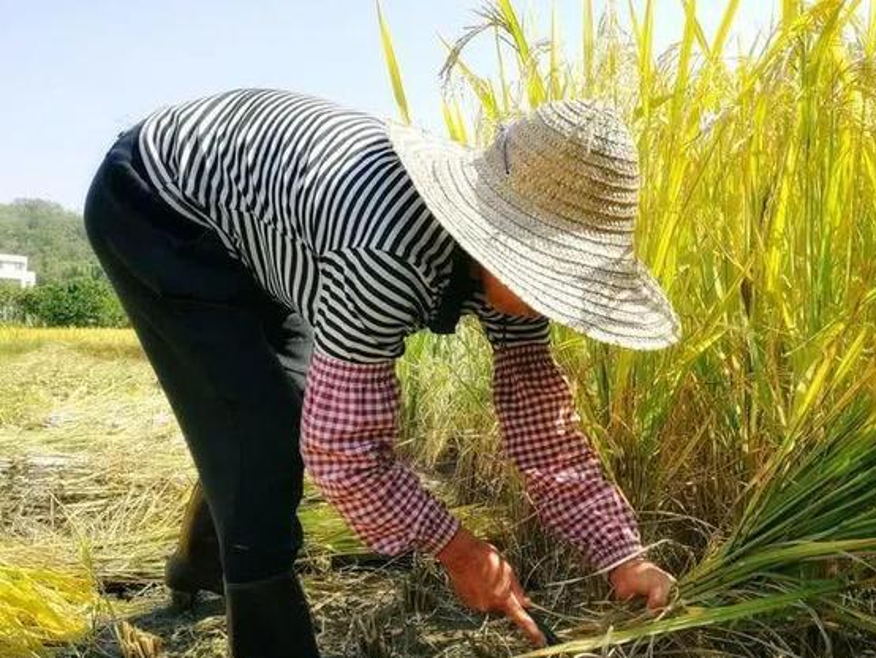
Next, the distance between the dark trousers at pixel x=211, y=359 and the black and white striped shirt at pixel x=315, y=215.
Approximately 1.0 feet.
Measure the straight-line distance from the pink checkered sleeve at pixel x=560, y=457 to the rubber boot at pixel x=195, y=555.
Approximately 2.4 feet.
whats closer to the camera the spot at pixel x=688, y=84 or the black and white striped shirt at pixel x=315, y=215
The black and white striped shirt at pixel x=315, y=215.
Say whether the dark trousers at pixel x=211, y=359 is located less than 18 feet from the camera that shot this. Reply YES or NO.
YES.
Nearer to camera: the spot at pixel x=870, y=79, or the rubber boot at pixel x=195, y=555?
The spot at pixel x=870, y=79.
Out of the spot at pixel x=3, y=514 and the pink checkered sleeve at pixel x=560, y=457, which one is the farther away?
The spot at pixel x=3, y=514.
